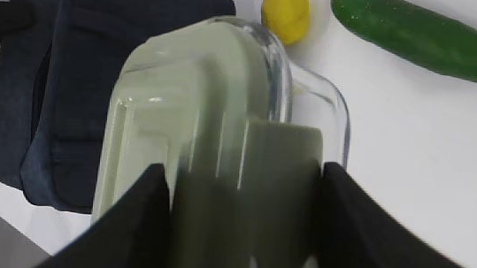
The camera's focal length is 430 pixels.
Operator: Trimming a strip off just one side edge, which side, left or right, would you crop to cut out the lemon at (286, 2) but keep the dark green cucumber at (432, 40)? Return JSON.
Robot: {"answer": "left"}
Operator: In the camera image, which way does the gripper travel when it goes straight from the lemon at (286, 2) over to the dark green cucumber at (432, 40): left or right? Return JSON.
Robot: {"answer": "right"}
